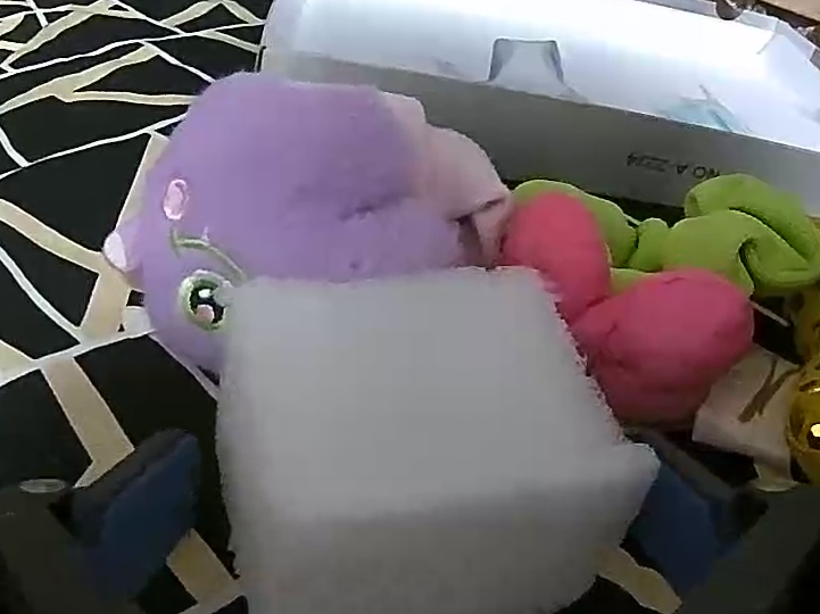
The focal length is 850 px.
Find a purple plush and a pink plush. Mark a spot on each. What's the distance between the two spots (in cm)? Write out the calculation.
Purple plush: at (279, 180), depth ~ 18.1 cm
Pink plush: at (657, 338), depth ~ 18.9 cm
Offset in the image plane ~ 9.2 cm
Depth offset = 18.9 - 18.1 = 0.8 cm
Total distance = sqrt(offset in the image plane**2 + depth offset**2) = sqrt(9.2**2 + 0.8**2) = 9.2 cm
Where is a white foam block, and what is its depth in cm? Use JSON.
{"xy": [430, 472], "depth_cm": 11.6}
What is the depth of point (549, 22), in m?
0.47
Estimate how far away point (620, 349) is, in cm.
19.4
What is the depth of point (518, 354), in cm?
13.6
